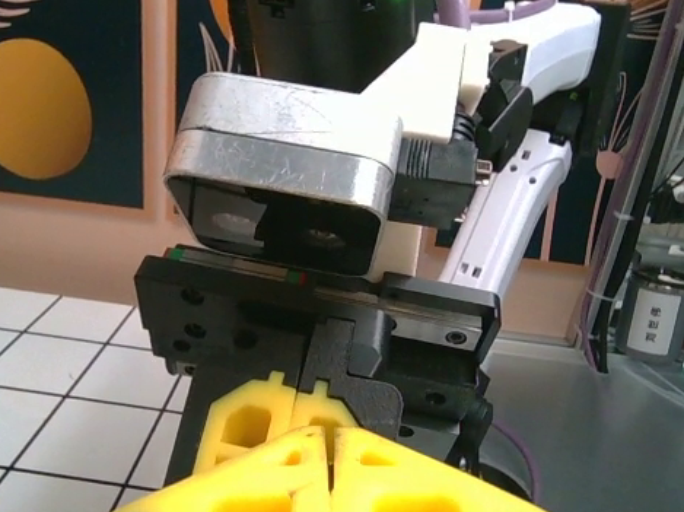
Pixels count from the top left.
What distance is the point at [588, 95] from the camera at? 0.45 m.
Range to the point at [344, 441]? 0.08 m.
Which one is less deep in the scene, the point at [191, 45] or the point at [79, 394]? The point at [79, 394].
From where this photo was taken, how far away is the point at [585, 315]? 0.76 m.
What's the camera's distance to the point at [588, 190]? 0.73 m.
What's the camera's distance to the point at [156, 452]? 0.51 m.
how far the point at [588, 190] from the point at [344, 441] 0.72 m.
